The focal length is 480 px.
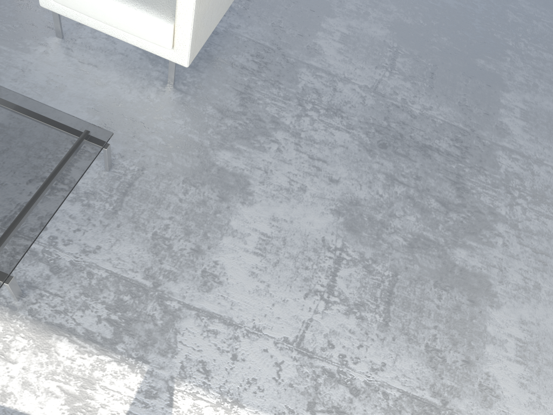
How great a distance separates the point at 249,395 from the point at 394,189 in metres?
1.22

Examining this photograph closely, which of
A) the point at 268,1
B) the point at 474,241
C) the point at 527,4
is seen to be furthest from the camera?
the point at 527,4

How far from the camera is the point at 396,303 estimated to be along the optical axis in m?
2.03

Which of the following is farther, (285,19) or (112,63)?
(285,19)

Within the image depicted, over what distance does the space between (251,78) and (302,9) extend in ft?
2.42

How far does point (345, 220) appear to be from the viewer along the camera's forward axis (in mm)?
2197

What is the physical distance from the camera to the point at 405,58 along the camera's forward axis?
295cm

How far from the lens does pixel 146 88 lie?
2.33 metres

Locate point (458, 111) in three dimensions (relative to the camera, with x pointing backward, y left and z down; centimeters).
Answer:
(-281, -106, -56)

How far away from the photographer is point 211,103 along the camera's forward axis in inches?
93.6

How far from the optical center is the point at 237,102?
95.5 inches

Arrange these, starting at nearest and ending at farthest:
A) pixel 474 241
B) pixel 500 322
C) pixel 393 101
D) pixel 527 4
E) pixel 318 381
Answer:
pixel 318 381
pixel 500 322
pixel 474 241
pixel 393 101
pixel 527 4

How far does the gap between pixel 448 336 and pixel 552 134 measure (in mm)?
1630

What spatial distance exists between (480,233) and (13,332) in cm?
205

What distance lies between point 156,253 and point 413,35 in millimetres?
2231

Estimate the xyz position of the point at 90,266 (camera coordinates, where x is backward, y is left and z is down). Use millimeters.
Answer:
(-1806, 699, 221)

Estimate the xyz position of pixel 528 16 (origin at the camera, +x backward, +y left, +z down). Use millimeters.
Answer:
(-3586, -1887, -1430)

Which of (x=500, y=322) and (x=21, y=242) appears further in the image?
(x=500, y=322)

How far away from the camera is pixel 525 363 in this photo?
79.8 inches

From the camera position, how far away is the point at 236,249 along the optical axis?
1988mm

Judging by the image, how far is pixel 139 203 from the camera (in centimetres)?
199

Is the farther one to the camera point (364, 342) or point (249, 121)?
point (249, 121)

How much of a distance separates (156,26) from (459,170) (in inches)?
65.9
